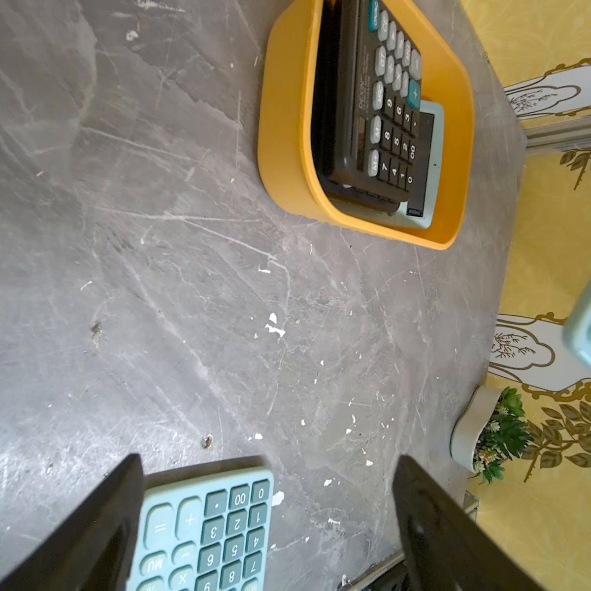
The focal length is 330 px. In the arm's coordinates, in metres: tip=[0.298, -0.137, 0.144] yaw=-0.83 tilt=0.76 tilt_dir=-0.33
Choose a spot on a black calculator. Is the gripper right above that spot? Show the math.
Black calculator: pixel (367, 138)
Going straight down, the gripper lands at: (117, 352)
Error right in the image ≈ 0.151 m
Error up in the image ≈ 0.127 m
Image right, in the arm's axes = (cos(yaw), sin(yaw)) = (cos(-0.83), sin(-0.83)) = (0.675, -0.738)
Image up, in the arm's axes = (-sin(yaw), cos(yaw)) = (0.738, 0.675)
Move = error right * image right + error up * image up = 0.151 * (0.675, -0.738) + 0.127 * (0.738, 0.675) = (0.196, -0.026) m
Target = tip + move = (0.298, -0.137) + (0.196, -0.026) = (0.494, -0.163) m
Distance to move = sqrt(0.196^2 + (-0.026)^2) = 0.198 m
Lined up (within 0.02 m)? 0.198 >= 0.02, so no
